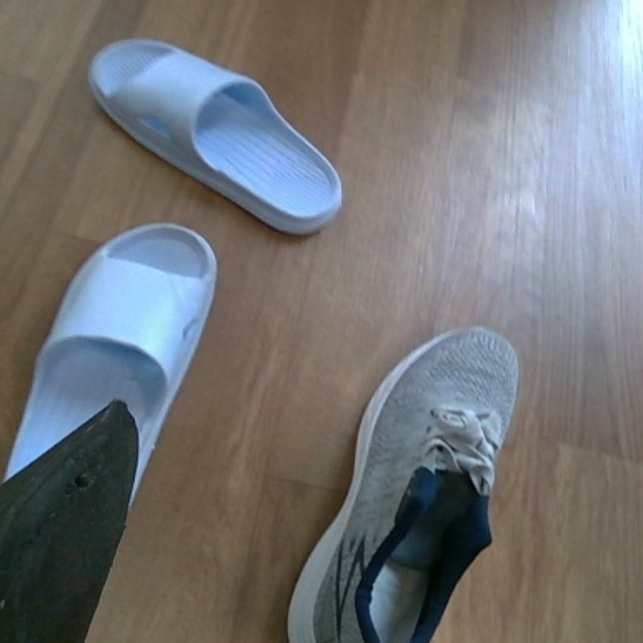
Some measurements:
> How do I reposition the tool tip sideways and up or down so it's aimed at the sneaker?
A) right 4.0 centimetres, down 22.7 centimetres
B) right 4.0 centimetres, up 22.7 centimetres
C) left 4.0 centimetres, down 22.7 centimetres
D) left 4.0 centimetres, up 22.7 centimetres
A
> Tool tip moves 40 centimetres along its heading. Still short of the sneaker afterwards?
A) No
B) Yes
A
